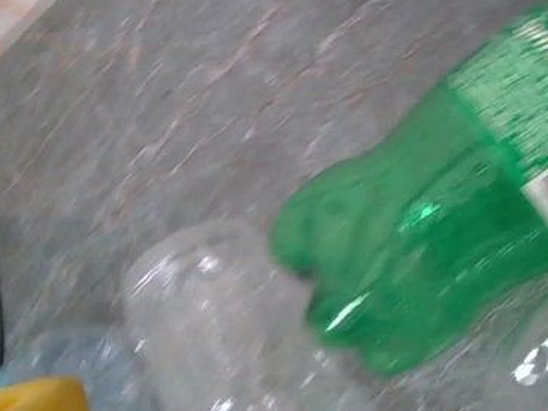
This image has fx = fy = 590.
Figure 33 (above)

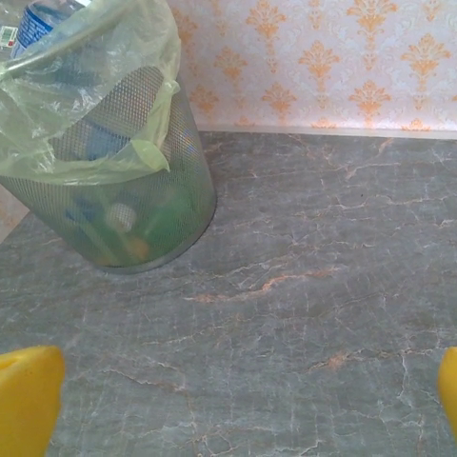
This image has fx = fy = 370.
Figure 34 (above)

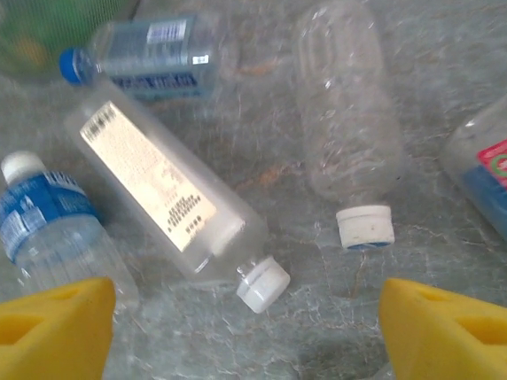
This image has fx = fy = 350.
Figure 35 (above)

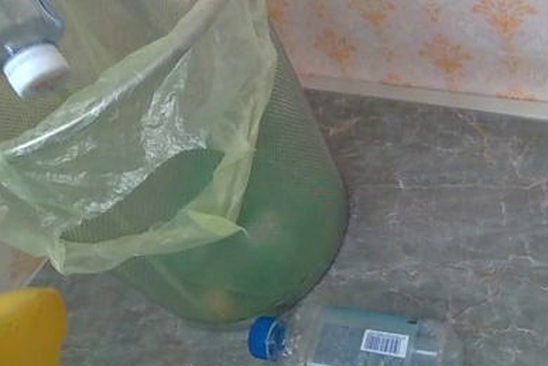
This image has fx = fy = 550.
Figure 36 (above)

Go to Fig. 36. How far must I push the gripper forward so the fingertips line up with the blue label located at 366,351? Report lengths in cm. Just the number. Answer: 19.9
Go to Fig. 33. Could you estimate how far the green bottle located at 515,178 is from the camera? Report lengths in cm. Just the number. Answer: 13.4
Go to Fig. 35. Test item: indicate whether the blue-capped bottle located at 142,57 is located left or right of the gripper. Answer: left
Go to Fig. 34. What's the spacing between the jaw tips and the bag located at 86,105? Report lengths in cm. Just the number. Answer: 25.9
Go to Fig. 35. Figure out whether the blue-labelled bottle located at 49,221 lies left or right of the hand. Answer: left
